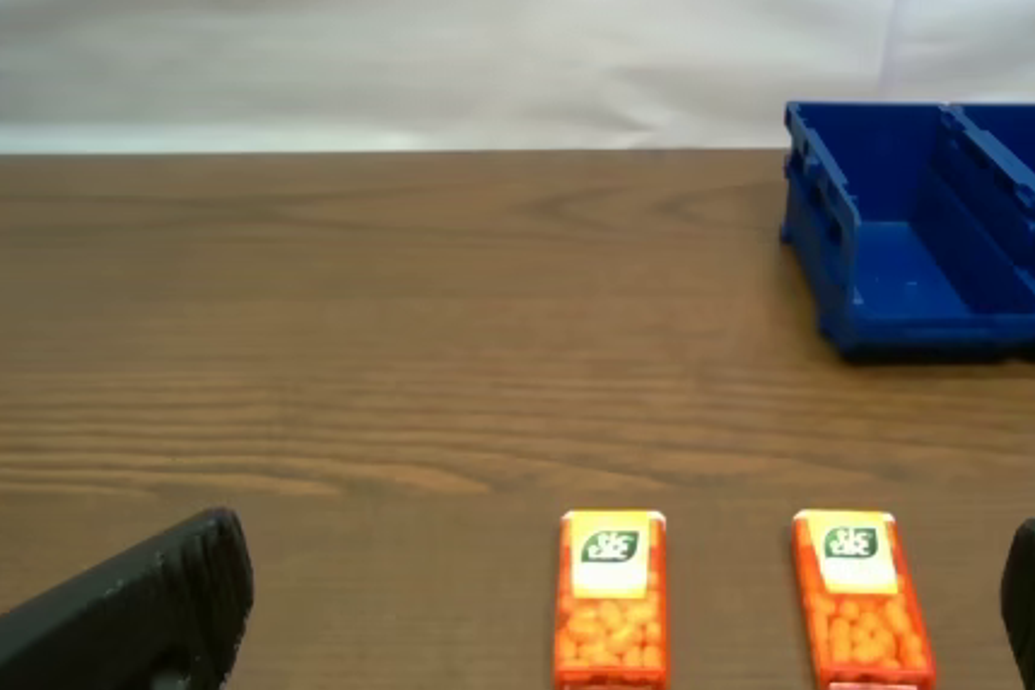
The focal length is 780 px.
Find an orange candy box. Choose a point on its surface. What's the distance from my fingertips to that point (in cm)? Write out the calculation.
Where the fingertips would meet: at (612, 566), depth ≈ 9.6 cm
Orange candy box: at (872, 657), depth ≈ 24.5 cm
Forward = object depth - fingertip depth = 24.5 - 9.6 = 14.9 cm
Right of the fingertips ≈ 8.2 cm
Down from the fingertips ≈ 8.4 cm
Distance = √(forward² + right² + down²) = √(14.9² + 8.2² + 8.4²) = 19.0 cm
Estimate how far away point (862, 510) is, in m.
0.311
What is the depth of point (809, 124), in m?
0.466
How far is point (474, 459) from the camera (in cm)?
33.3
